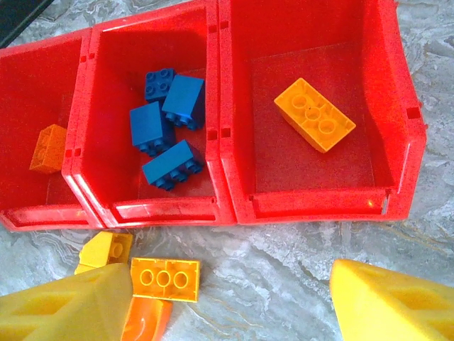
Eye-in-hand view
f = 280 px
State whether the gripper appears to the left or right of the orange lego at (309, 113) in the photo.
left
The red tray at (342, 45) left or right of gripper?
right
In the image, should the red tray at (342, 45) move up or down to reach the orange lego at (309, 113)?
down
